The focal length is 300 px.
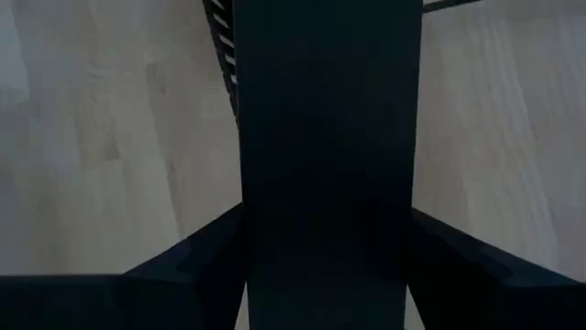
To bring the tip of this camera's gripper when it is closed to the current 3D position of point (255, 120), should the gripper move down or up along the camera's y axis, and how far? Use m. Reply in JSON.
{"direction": "up", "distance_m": 0.032}

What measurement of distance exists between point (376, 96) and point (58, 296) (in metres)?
0.078

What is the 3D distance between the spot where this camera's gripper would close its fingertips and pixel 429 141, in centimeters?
12.2

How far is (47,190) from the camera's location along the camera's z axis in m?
0.282

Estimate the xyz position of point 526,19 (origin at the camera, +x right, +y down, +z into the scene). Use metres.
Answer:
(0.141, -0.090, 0.181)

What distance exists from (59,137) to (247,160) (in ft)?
0.924

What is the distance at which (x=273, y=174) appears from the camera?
0.284 ft

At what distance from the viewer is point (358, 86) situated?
0.269ft

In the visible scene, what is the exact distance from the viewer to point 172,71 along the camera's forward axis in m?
0.245

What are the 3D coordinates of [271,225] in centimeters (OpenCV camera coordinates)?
(-0.7, 1.7, 8.9)

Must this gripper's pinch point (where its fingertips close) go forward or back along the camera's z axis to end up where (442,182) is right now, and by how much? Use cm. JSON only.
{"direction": "forward", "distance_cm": 8.5}

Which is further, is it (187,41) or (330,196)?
(187,41)

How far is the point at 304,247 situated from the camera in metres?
0.089

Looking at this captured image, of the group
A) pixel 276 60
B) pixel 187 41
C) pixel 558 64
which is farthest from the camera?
pixel 187 41

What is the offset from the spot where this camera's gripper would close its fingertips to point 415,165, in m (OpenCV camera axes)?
(0.069, -0.019, 0.090)

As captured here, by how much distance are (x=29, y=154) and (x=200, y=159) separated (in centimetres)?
18.7

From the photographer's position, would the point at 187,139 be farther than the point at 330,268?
Yes

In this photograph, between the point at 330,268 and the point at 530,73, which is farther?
the point at 530,73

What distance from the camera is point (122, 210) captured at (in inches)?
10.25

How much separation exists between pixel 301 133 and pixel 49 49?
0.314 meters

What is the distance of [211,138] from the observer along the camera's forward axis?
23.7 centimetres

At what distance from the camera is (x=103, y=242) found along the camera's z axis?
0.266 m

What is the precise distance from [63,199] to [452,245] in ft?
1.079

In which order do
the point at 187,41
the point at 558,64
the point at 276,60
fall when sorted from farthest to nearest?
the point at 187,41
the point at 558,64
the point at 276,60

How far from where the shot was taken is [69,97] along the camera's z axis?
0.272 m

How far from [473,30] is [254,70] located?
0.572ft

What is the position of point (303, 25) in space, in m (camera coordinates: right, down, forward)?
(0.002, -0.038, 0.080)
